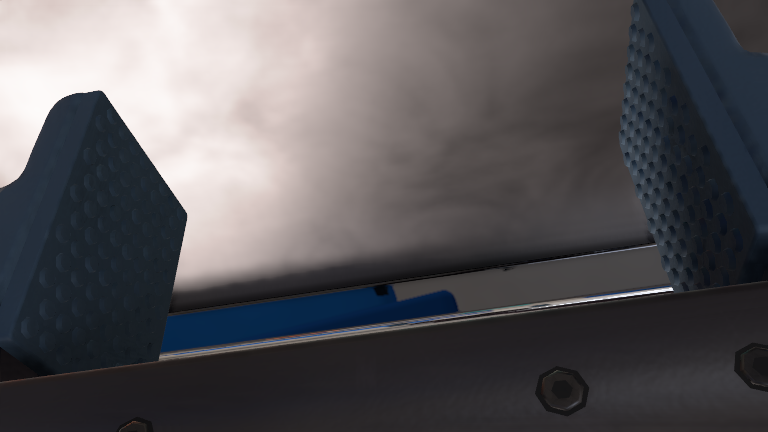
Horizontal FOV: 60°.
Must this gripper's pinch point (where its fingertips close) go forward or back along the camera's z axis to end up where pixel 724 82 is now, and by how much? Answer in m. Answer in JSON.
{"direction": "back", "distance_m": 0.040}

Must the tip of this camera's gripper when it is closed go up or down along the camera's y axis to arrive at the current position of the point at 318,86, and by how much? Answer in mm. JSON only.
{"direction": "up", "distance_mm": 26}

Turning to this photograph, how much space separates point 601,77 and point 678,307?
0.613 feet

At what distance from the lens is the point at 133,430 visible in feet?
0.223

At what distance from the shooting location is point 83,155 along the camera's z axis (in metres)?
0.113

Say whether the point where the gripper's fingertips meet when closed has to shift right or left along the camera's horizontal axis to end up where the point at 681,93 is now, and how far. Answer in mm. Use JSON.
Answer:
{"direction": "right", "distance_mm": 44}

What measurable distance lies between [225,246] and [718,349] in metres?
0.264

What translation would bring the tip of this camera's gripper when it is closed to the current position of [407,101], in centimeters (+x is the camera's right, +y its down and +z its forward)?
(1.0, -2.2, 11.1)

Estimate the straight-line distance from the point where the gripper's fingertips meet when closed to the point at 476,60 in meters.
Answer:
0.109

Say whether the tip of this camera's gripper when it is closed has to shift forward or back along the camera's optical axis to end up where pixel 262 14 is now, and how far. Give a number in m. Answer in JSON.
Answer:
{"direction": "forward", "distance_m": 0.081}

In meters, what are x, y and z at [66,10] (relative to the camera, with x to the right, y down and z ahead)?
(-0.099, -0.064, 0.207)

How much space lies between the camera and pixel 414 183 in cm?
27.5

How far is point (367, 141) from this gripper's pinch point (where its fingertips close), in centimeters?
12.6

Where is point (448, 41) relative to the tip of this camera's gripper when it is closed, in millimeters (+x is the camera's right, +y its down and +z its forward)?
(23, -39, 91)

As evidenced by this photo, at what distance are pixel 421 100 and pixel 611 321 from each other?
183 millimetres

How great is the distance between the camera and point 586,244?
1.026 ft

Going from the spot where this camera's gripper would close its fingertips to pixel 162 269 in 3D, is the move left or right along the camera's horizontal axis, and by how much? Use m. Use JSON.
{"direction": "left", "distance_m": 0.043}

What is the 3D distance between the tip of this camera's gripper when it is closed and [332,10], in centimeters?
9.4

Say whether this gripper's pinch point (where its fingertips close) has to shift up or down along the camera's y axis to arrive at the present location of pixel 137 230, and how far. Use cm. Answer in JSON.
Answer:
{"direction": "down", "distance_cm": 2.2}

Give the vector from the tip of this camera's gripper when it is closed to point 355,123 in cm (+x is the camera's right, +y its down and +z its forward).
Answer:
(-0.9, -1.5, 11.8)
